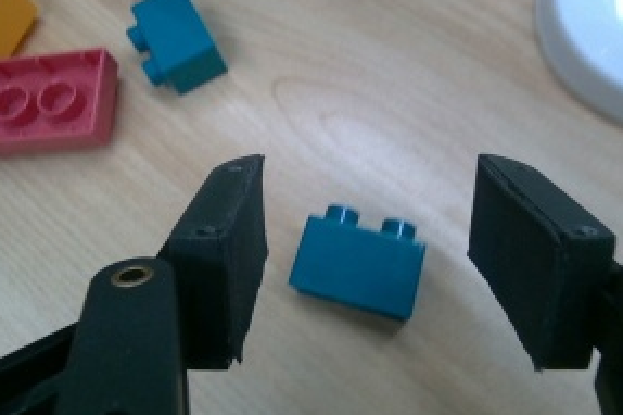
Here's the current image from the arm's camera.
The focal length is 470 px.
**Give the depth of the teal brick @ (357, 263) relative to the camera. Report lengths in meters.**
about 0.124 meters

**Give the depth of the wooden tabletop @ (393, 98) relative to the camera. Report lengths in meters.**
about 0.153 meters

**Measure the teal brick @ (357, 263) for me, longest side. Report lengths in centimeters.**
about 3.3 centimeters

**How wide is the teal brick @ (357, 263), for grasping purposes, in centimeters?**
about 2.0 centimeters

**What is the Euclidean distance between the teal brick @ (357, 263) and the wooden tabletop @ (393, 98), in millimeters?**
about 57 millimeters

